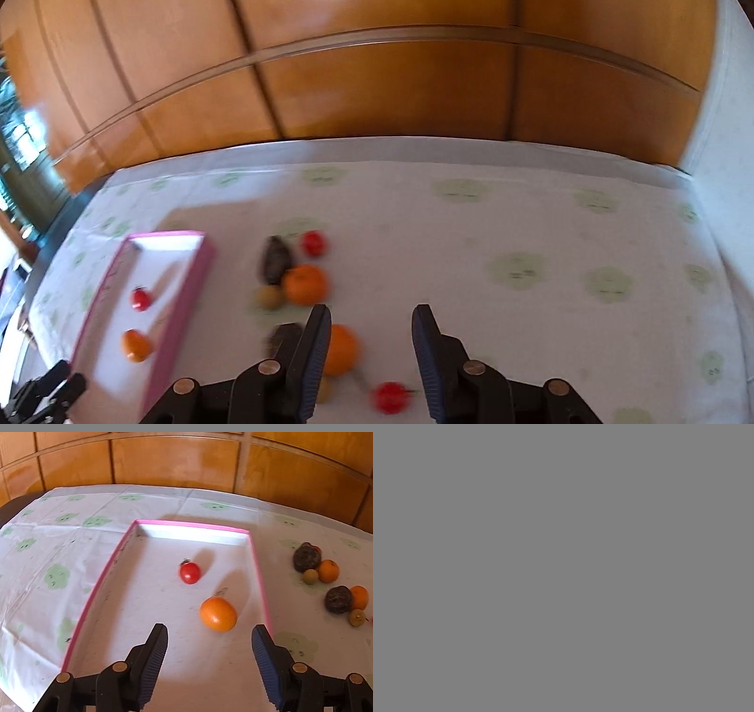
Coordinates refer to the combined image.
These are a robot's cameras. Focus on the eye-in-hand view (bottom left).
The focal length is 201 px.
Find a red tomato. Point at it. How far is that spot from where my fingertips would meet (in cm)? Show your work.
Where the fingertips would meet: at (208, 627), depth ~ 13.1 cm
Red tomato: at (190, 573), depth ~ 24.4 cm
Forward = object depth - fingertip depth = 24.4 - 13.1 = 11.3 cm
Right of the fingertips ~ -2.2 cm
Down from the fingertips ~ -3.7 cm
Distance = sqrt(forward**2 + right**2 + down**2) = sqrt(11.3**2 + (-2.2)**2 + (-3.7)**2) = 12.1 cm
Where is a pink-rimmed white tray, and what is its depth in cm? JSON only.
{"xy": [259, 576], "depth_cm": 24.2}
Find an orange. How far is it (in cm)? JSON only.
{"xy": [218, 614], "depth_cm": 19.4}
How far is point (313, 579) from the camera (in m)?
0.282
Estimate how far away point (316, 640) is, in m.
0.217
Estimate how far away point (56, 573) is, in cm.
24.9
